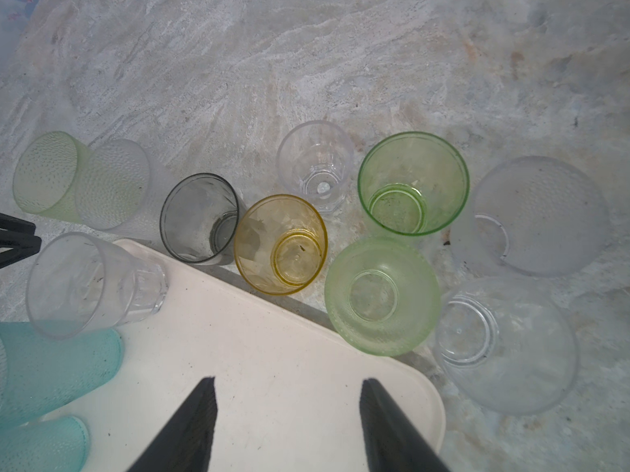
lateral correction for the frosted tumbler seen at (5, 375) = Left
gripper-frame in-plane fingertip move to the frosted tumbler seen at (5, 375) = 7.8 inches left, 3.2 inches down
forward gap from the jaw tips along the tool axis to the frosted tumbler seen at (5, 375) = 2.8 inches
